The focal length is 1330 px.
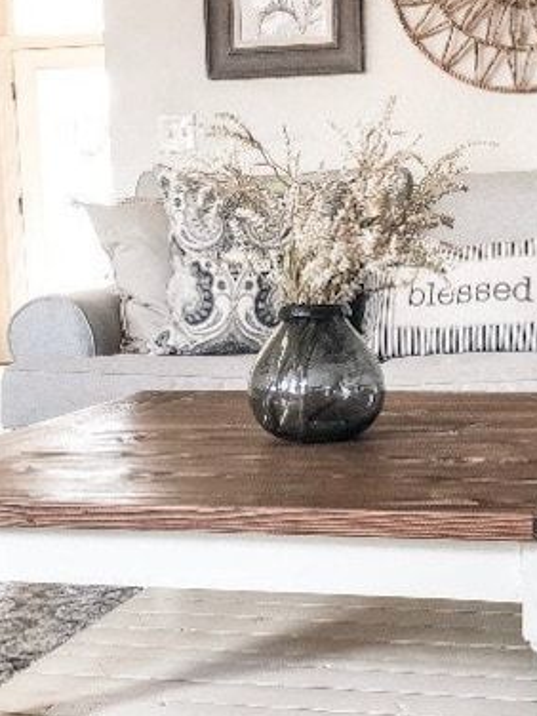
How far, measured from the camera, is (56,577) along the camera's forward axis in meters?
1.65

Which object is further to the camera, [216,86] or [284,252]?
[216,86]

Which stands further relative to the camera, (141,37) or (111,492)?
(141,37)

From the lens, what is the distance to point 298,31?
4.43 metres

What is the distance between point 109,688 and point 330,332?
616 millimetres

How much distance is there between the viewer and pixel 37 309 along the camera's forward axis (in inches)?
143

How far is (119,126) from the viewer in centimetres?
463

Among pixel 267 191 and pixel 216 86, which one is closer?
pixel 267 191

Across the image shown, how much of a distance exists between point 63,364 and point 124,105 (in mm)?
1377

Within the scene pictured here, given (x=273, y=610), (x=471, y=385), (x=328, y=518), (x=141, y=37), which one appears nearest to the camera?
(x=328, y=518)

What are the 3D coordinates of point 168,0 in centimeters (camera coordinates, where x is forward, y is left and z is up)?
(454, 34, 121)

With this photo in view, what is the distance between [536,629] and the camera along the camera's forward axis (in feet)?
4.78

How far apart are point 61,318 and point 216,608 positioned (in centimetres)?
148

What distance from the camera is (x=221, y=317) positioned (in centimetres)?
359

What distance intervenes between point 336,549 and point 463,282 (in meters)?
2.05

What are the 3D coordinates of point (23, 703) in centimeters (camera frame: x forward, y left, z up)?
(187, 34, -49)

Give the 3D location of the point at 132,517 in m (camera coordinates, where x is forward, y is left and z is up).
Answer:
(1.58, 0.16, -0.19)

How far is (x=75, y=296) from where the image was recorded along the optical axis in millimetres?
3674

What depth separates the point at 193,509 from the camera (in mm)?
1565

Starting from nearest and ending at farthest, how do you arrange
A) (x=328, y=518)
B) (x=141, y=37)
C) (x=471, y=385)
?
(x=328, y=518) < (x=471, y=385) < (x=141, y=37)

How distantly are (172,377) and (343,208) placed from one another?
1.63 m

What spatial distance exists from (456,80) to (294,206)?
251 cm

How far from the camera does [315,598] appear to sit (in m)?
2.37
